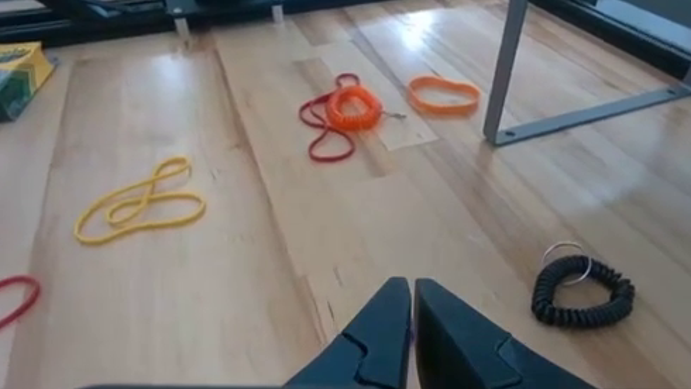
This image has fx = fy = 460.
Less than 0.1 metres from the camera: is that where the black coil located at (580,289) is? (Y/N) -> N.
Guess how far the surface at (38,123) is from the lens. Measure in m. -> 0.386
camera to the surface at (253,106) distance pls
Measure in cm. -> 39.4
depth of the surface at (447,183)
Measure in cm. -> 30.3
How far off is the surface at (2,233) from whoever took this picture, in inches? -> 11.3
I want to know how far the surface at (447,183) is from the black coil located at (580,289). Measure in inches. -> 4.3
